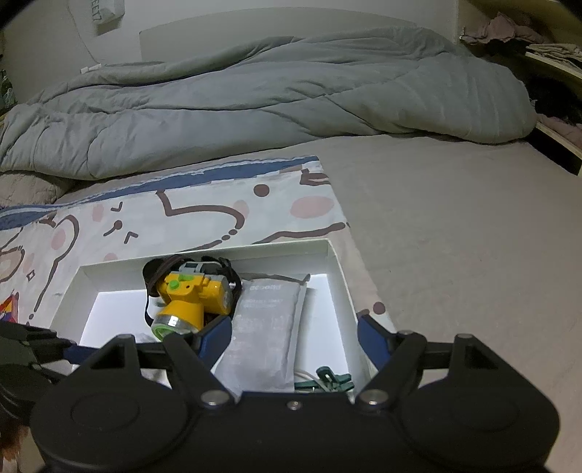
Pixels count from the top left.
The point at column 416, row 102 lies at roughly 572 millimeters from the camera.
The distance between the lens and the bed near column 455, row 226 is 375 millimeters.
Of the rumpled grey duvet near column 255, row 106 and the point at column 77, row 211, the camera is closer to the point at column 77, row 211.
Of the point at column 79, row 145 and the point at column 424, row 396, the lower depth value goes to the point at column 424, row 396.
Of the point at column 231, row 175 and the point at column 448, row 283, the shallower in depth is the point at column 448, row 283.
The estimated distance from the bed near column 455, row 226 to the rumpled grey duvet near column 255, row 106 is 487 millimeters.
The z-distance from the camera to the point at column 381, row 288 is 305 millimeters.
